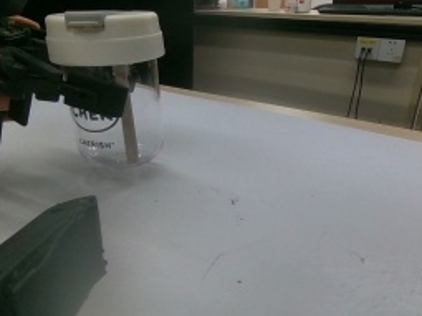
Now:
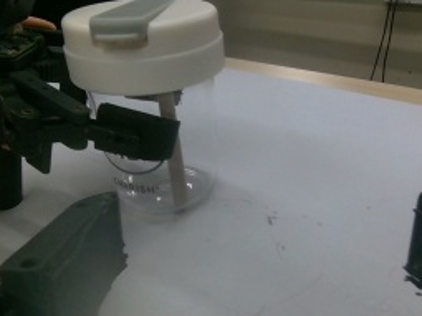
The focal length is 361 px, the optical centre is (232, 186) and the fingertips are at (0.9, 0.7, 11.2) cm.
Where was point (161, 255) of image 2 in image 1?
[122, 207]
